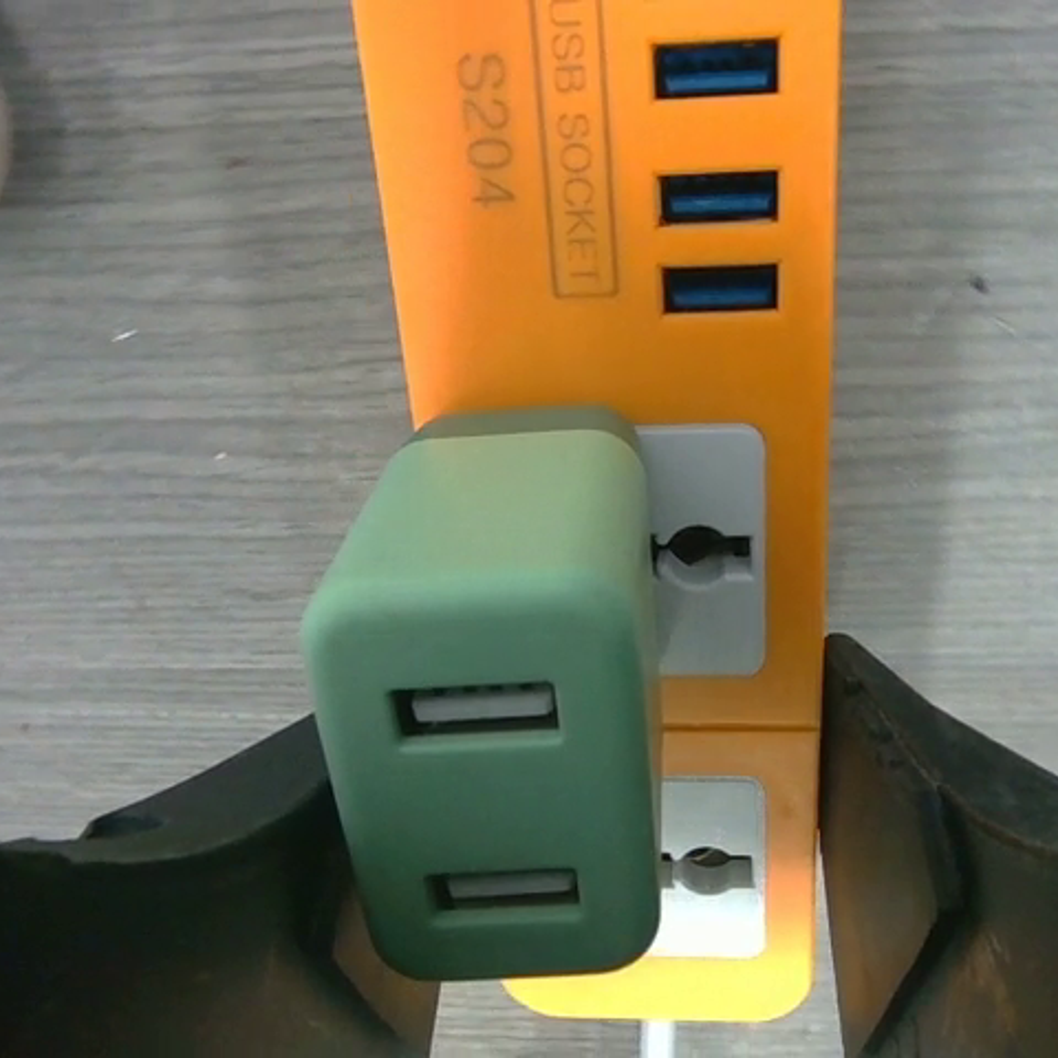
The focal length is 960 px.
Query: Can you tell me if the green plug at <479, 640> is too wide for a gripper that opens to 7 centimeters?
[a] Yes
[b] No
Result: [b] No
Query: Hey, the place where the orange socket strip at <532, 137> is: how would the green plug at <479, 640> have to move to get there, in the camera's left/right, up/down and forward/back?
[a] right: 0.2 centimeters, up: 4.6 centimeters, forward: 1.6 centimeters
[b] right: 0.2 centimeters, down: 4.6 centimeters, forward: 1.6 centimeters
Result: [a] right: 0.2 centimeters, up: 4.6 centimeters, forward: 1.6 centimeters
